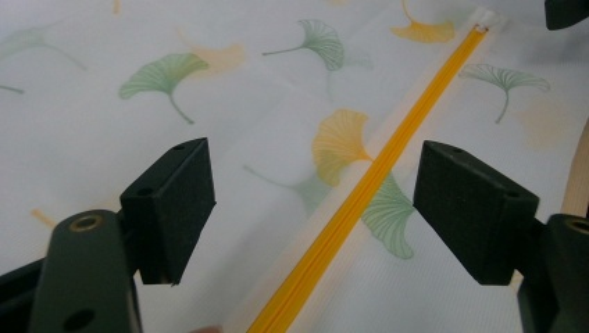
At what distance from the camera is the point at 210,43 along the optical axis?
0.201 meters

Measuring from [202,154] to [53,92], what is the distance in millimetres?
137

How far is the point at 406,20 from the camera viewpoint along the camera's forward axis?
0.800 ft

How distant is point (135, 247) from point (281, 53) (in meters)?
0.169

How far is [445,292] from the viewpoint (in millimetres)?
135

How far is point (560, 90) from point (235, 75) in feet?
0.758

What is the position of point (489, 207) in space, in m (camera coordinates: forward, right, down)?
(0.075, 0.049, 0.010)

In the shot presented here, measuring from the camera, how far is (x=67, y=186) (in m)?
0.143

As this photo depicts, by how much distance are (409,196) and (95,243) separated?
14.2cm

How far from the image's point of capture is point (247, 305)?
12.4cm

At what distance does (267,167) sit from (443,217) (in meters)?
0.092

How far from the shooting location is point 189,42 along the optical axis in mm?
200

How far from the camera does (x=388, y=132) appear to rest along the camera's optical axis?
0.180 metres

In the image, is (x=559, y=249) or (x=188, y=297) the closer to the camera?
(x=559, y=249)

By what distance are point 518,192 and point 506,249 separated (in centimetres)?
1.5

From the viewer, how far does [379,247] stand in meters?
0.142

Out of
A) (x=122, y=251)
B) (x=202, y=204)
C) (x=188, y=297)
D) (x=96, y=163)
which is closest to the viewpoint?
(x=122, y=251)

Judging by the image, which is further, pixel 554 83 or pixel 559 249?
pixel 554 83

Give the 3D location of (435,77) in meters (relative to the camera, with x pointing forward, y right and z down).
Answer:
(0.211, 0.101, -0.063)

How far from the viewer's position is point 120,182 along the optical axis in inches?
5.78

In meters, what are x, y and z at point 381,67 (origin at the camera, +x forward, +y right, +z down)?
(0.211, 0.062, -0.070)

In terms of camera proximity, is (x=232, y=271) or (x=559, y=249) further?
(x=232, y=271)

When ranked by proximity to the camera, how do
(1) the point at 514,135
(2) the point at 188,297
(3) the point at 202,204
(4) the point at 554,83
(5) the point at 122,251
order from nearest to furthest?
(5) the point at 122,251 < (3) the point at 202,204 < (2) the point at 188,297 < (1) the point at 514,135 < (4) the point at 554,83
